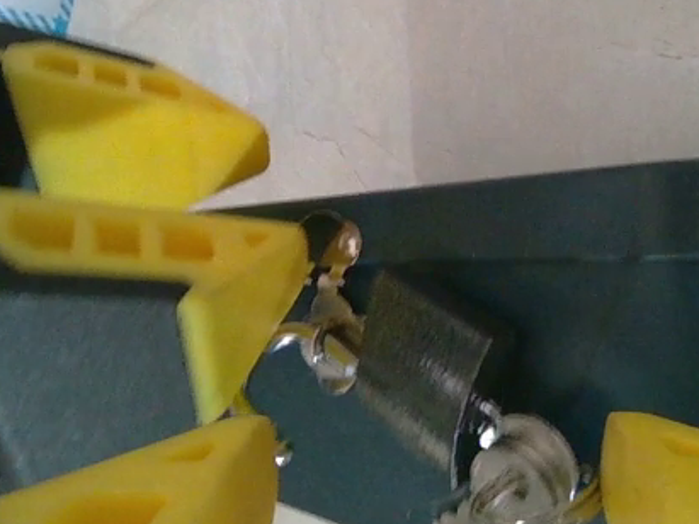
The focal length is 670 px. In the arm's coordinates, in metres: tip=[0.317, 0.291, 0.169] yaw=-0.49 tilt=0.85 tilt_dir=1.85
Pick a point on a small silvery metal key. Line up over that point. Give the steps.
Small silvery metal key: pixel (522, 497)
Going straight down, the gripper lands at: (515, 422)
Error right in the picture ≈ 0.003 m
Error up in the picture ≈ -0.011 m
Picture right, in the arm's axes = (cos(yaw), sin(yaw)) = (cos(-0.49), sin(-0.49)) = (0.882, -0.471)
Picture up, in the arm's axes = (-sin(yaw), cos(yaw)) = (0.471, 0.882)
Move = error right × picture right + error up × picture up = 0.003 × (0.882, -0.471) + (-0.011) × (0.471, 0.882) = (-0.003, -0.011) m
Goal = tip + move = (0.317, 0.291) + (-0.003, -0.011) = (0.314, 0.280) m
Length of the move = √((-0.003)² + (-0.011)²) = 0.011 m
Lined up before moving (within 0.02 m)? 0.011 < 0.02, so yes
